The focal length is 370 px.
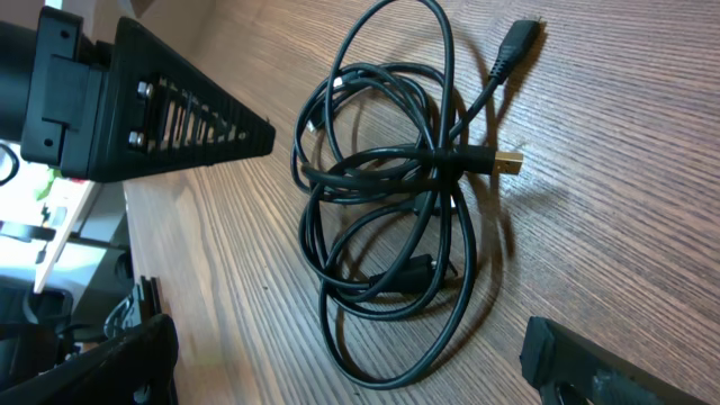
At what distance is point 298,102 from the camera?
1.206 ft

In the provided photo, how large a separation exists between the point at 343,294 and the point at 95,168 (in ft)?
0.50

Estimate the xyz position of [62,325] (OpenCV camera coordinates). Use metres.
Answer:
(-1.748, 0.737, 2.145)

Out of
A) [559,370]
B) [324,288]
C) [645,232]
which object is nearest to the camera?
[559,370]

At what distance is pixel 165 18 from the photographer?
0.68 m

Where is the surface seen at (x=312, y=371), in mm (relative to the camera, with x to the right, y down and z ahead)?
(-30, 116, 247)

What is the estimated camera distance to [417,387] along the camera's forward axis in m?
0.19

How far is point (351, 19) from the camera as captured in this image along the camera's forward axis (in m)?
0.35

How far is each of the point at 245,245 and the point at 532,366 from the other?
30.4 centimetres

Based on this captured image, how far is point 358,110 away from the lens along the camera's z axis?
0.975 feet

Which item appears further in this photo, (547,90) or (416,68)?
(416,68)

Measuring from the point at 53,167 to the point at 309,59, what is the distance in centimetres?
27.2

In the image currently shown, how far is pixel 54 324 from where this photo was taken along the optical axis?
210.9cm

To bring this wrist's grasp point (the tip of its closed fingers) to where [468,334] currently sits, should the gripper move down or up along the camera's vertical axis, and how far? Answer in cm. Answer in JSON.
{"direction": "down", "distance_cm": 3.2}

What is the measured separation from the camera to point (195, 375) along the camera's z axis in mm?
351

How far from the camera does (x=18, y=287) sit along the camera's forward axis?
2102mm

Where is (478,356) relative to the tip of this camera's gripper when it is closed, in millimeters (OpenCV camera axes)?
(60, 40, 82)

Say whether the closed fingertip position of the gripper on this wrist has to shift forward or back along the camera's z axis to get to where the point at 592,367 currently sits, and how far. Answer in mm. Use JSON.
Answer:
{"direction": "back", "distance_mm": 24}

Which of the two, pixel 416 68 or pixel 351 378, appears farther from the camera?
pixel 416 68

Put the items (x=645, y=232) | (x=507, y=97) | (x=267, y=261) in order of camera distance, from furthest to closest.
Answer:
1. (x=267, y=261)
2. (x=507, y=97)
3. (x=645, y=232)

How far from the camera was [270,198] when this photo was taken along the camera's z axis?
0.35 meters

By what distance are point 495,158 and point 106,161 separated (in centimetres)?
17.1

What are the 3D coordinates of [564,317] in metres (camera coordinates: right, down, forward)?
(0.090, 0.050, 0.157)

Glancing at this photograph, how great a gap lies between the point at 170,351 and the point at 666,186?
0.19 meters

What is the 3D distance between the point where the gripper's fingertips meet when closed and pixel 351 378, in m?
0.14

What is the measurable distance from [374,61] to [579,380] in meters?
0.28

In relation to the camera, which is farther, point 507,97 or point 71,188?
point 71,188
